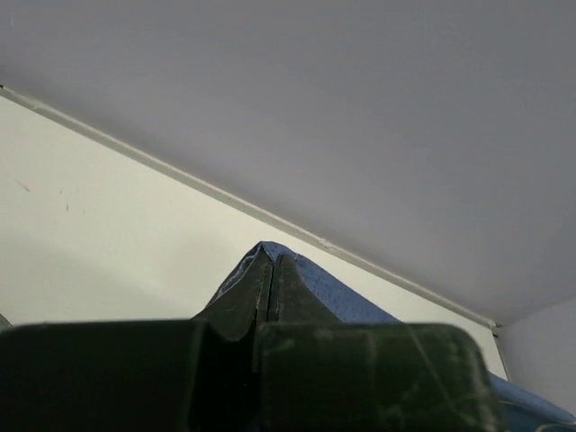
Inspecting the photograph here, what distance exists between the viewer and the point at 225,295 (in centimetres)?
9.8

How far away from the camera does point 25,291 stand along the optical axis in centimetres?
38.5

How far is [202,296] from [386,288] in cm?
41.3

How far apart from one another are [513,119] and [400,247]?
310 millimetres

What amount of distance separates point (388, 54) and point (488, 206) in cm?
34.6

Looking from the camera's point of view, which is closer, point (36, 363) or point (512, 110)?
point (36, 363)

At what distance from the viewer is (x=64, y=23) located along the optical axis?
0.47 m

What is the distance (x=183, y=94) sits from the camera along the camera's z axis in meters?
0.53

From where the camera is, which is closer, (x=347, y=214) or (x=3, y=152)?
(x=3, y=152)

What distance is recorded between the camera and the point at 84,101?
54.3cm

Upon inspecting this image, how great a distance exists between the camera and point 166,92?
1.720ft

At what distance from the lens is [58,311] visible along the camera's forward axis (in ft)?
1.28

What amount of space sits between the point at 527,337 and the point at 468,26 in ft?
2.40

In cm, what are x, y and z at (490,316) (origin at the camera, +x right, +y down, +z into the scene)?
(50.3, 24.0, 88.0)

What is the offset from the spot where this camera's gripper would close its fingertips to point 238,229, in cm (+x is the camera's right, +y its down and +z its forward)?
(-8.4, -0.2, 46.8)

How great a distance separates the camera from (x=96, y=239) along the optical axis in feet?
1.52

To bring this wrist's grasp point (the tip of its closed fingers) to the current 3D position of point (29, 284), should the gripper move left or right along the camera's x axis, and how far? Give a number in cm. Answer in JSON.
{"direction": "left", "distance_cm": 28.7}

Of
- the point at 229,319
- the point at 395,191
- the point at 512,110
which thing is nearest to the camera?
the point at 229,319

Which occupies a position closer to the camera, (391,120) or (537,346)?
(391,120)

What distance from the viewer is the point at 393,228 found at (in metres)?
0.69

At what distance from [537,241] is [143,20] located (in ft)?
2.55

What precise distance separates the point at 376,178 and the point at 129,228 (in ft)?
1.32

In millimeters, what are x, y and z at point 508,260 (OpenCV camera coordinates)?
(457, 83, 732)

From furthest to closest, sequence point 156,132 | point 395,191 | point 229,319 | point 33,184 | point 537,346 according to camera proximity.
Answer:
point 537,346, point 395,191, point 156,132, point 33,184, point 229,319

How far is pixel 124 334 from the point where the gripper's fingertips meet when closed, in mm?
116

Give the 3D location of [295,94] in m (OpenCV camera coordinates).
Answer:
(0.007, -0.184, 0.514)

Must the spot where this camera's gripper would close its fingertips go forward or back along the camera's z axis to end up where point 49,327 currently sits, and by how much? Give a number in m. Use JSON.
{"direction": "back", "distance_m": 0.114}
